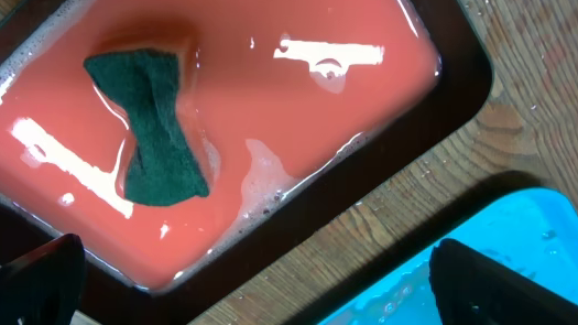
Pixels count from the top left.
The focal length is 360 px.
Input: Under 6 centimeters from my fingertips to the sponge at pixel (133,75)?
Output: no
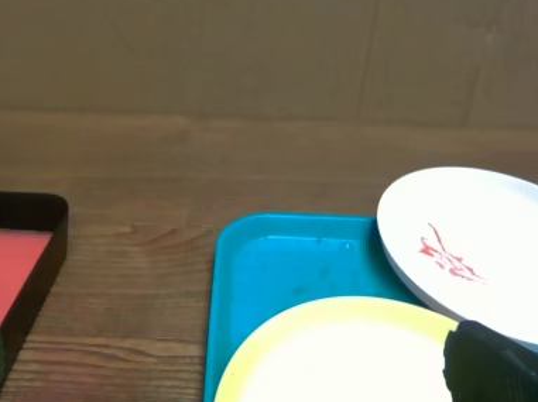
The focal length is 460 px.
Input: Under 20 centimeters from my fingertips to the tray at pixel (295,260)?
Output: no
